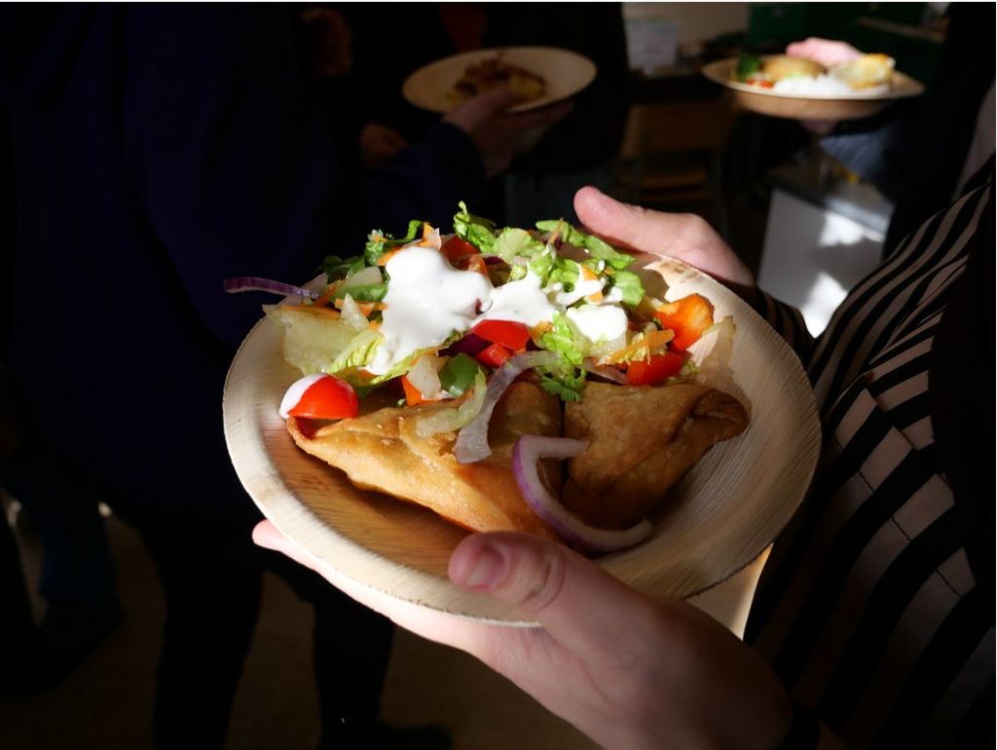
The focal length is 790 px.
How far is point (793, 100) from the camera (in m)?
0.765
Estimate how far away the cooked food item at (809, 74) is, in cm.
87.2
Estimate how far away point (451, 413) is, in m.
0.329
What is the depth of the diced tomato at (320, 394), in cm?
33.6
